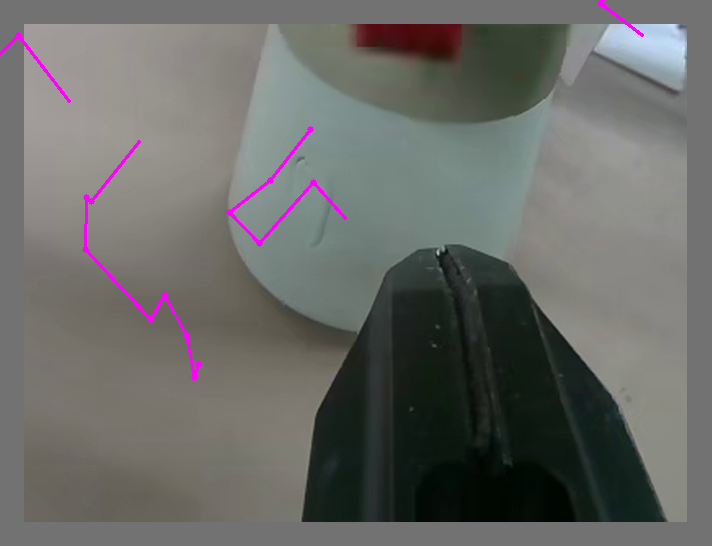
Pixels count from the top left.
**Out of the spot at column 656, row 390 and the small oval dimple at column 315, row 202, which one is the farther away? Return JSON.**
{"answer": "spot at column 656, row 390"}

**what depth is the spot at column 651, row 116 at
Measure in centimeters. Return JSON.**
{"answer_cm": 27.9}

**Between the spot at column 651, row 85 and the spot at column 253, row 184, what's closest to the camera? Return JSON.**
{"answer": "spot at column 253, row 184"}

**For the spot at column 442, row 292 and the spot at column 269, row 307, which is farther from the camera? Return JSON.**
{"answer": "spot at column 269, row 307"}

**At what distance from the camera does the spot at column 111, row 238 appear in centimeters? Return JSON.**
{"answer_cm": 16.4}

